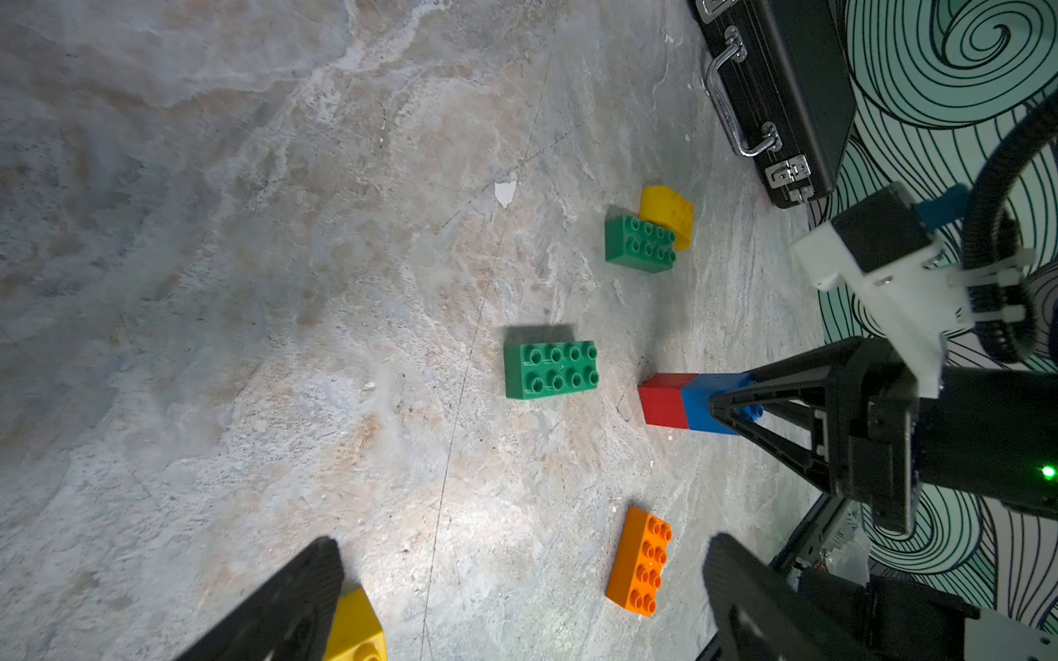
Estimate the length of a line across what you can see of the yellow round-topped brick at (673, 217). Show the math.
Physical size ≈ 6.0 cm
Opposite edges: (642, 191), (693, 234)
Size in pixels = √((693 − 642)² + (234 − 191)²) = 67 px
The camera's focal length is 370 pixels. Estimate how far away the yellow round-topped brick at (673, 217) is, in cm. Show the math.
Depth = focal length × physical size / size in pixels = 370 × 6.0 / 67 = 33.1 cm
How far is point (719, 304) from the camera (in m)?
0.401
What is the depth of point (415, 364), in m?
0.206
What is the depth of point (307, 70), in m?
0.183
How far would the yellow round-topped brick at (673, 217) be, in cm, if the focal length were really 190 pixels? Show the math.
Depth = focal length × physical size / size in pixels = 190 × 6.0 / 67 = 17.0 cm
